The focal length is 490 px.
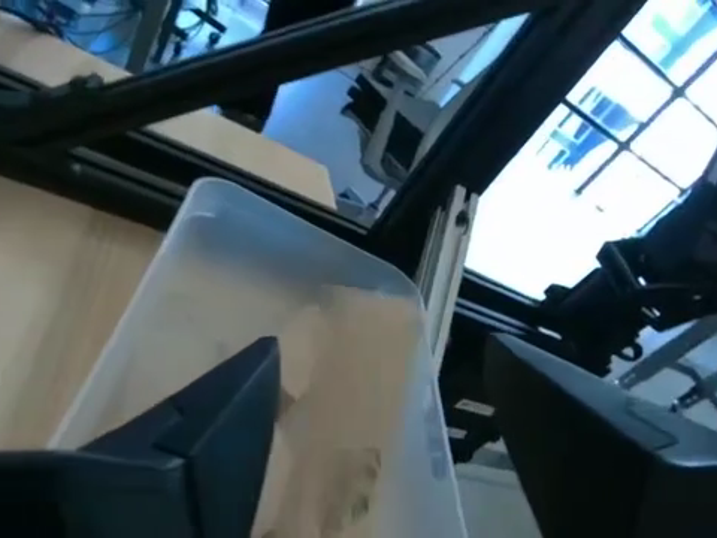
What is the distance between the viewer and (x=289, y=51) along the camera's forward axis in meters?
0.230

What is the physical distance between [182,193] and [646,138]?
394.9cm

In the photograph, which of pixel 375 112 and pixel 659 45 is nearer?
pixel 375 112

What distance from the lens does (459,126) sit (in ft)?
0.905

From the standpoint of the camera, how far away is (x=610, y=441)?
66 millimetres

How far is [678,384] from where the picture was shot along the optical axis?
8.760 ft

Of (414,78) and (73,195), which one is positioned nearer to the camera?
(73,195)

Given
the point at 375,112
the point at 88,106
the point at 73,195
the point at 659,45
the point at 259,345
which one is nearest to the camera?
the point at 259,345

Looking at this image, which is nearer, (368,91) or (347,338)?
(347,338)

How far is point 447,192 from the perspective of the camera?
0.966 ft

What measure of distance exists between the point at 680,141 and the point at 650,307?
3736 millimetres

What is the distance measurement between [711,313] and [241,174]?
37.5 cm

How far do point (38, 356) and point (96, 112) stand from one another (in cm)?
11.8

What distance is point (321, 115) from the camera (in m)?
2.242

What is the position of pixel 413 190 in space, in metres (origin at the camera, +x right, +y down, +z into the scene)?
(0.033, -0.048, 0.301)

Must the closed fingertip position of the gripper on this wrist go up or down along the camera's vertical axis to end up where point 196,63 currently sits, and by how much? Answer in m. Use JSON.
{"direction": "up", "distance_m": 0.119}

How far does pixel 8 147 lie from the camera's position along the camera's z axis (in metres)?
0.231

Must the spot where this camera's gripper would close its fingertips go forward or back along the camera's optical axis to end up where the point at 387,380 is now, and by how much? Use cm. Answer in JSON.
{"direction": "forward", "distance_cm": 12.0}

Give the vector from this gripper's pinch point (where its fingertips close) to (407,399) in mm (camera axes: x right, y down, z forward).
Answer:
(16, 39, 112)

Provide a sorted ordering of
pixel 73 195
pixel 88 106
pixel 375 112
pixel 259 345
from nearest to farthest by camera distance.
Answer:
pixel 259 345 < pixel 88 106 < pixel 73 195 < pixel 375 112

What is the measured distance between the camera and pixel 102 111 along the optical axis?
229 mm

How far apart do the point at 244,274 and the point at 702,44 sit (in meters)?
4.042

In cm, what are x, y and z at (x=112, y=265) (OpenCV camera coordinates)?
(-12.5, -0.2, 24.0)

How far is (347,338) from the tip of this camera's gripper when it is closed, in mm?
133

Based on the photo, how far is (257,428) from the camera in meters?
0.085

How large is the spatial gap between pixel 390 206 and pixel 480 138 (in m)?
0.072

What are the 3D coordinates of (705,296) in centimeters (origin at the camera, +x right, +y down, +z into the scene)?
(26.9, 2.2, 38.4)
